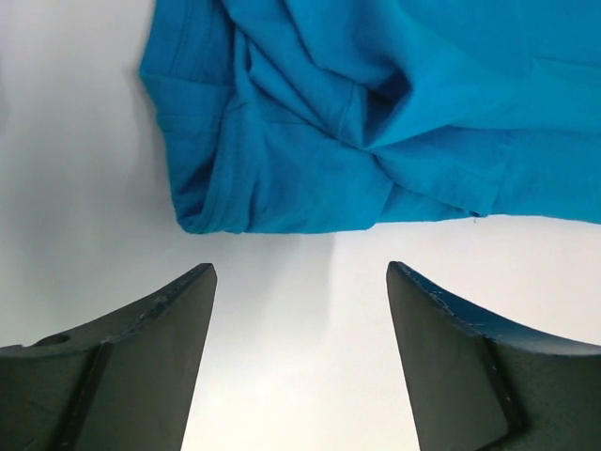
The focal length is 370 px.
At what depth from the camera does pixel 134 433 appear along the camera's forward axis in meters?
0.08

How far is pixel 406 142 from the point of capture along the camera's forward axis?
0.587 feet

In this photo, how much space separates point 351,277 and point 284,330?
47mm

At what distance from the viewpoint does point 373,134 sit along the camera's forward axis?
152 mm

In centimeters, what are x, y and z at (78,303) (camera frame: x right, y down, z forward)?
(-9.4, 3.2, 15.2)

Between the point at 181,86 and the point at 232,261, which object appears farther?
the point at 232,261

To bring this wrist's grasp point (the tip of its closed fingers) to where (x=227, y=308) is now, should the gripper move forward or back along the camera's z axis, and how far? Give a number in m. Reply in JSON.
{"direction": "forward", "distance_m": 0.028}

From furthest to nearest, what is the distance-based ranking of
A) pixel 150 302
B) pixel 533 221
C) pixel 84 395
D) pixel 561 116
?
1. pixel 533 221
2. pixel 561 116
3. pixel 150 302
4. pixel 84 395

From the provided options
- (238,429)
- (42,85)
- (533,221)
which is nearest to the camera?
(42,85)

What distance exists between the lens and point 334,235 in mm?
199

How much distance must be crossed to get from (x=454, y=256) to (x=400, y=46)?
0.477 feet

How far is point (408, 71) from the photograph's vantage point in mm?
137

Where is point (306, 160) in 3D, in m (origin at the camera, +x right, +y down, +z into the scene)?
(0.001, -0.030, 0.159)

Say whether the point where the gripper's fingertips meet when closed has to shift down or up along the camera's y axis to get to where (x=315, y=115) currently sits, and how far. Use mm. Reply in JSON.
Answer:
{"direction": "up", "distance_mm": 66}

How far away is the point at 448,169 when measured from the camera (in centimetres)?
19.1

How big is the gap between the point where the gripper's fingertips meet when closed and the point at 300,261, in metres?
0.04

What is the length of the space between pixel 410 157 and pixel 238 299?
109 millimetres

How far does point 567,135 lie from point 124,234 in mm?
291

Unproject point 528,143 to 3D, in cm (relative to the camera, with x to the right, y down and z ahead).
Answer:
(14.8, -5.6, 24.0)

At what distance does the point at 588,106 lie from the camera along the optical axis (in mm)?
242

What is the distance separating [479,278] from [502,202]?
56 mm

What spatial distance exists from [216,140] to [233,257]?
0.06 m

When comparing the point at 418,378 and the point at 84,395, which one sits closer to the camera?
the point at 84,395

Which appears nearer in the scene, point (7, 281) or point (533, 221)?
point (7, 281)

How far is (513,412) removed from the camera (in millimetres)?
63

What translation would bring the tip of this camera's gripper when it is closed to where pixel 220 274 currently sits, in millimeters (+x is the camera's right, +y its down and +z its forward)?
(-38, 4, 26)

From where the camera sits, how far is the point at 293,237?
7.43 inches
